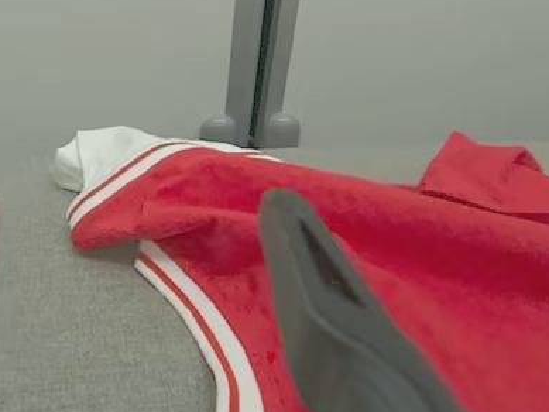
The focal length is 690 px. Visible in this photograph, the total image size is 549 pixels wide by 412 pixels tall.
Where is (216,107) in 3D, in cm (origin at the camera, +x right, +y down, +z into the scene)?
(-6.1, -10.5, 74.5)

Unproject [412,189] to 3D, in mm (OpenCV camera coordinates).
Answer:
(63, -8, 339)

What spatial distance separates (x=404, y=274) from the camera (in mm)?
329

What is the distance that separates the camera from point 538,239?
1.043ft

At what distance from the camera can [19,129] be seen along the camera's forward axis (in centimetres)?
70.2

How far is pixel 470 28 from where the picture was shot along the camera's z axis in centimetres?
76.2

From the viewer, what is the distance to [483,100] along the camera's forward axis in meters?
0.82

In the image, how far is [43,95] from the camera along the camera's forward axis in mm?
688

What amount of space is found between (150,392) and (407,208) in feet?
0.46

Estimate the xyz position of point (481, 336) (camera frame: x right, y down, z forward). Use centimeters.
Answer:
(8.3, 5.3, 30.4)

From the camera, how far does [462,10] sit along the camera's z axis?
29.43 inches

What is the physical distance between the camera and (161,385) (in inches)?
10.56

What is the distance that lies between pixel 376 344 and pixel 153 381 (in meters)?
0.20

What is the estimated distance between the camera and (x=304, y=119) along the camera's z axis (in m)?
0.78
